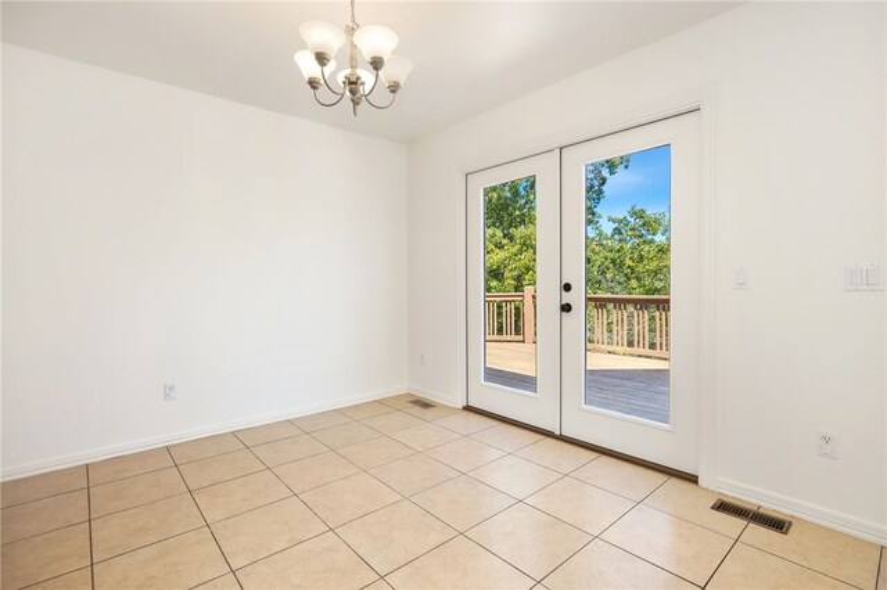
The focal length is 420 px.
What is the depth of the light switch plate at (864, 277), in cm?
192.0
